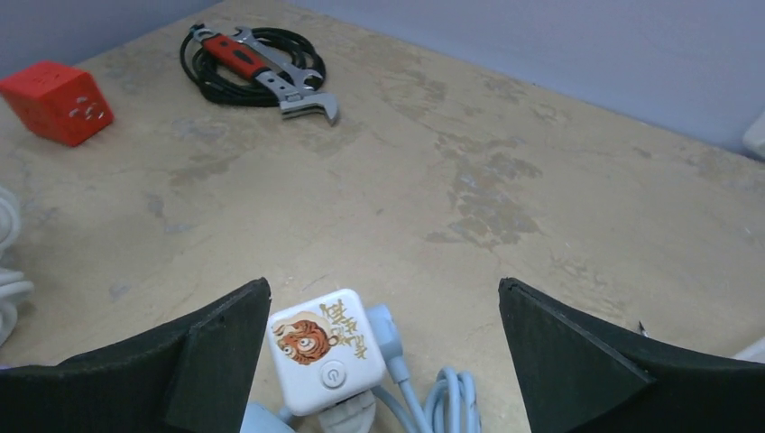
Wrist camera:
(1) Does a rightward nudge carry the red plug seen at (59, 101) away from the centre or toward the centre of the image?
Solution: Toward the centre
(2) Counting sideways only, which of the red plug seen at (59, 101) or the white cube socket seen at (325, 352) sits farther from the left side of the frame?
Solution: The white cube socket
